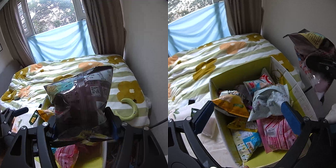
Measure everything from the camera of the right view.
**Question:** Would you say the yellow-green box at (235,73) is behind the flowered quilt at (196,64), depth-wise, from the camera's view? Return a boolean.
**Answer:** False

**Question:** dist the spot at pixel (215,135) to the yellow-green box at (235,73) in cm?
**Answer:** 26.1

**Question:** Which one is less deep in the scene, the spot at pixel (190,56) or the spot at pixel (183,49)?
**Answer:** spot at pixel (190,56)

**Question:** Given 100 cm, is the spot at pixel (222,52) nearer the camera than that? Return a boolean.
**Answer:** True

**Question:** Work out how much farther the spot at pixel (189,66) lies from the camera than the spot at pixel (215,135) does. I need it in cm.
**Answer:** 39.6

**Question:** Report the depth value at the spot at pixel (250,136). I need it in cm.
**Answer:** 18.8

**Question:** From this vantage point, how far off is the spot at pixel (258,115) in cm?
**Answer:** 18.0

